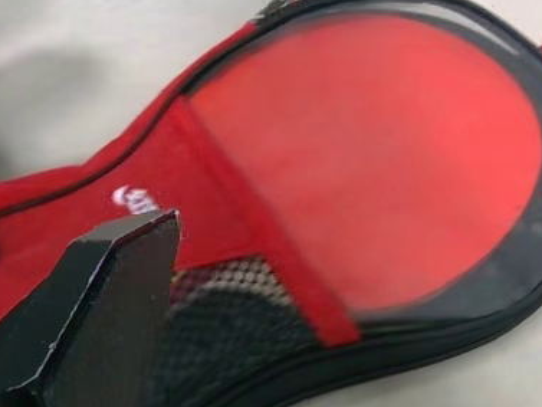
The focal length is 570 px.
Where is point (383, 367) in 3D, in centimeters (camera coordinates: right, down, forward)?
(3.9, 5.6, 19.7)

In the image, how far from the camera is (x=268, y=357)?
196 millimetres

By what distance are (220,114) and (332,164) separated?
0.05 m

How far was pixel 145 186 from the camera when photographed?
0.23 m

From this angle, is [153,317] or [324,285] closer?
[153,317]

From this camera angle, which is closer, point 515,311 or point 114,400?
point 114,400

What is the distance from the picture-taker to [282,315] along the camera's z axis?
20.2cm

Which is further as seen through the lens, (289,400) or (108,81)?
(108,81)

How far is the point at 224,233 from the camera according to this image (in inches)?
8.49

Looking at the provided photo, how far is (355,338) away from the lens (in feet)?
0.65

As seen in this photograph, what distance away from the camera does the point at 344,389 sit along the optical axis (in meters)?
0.20

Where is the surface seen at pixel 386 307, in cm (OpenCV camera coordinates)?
(4.1, 3.7, 20.2)

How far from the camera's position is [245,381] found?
19.4 centimetres

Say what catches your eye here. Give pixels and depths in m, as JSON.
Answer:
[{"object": "table tennis paddle", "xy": [380, 161], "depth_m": 0.228}]

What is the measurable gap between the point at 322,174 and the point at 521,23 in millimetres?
135

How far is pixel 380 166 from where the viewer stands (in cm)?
22.8

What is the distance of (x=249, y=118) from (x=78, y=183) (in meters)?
0.07

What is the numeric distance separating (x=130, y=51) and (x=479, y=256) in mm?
183
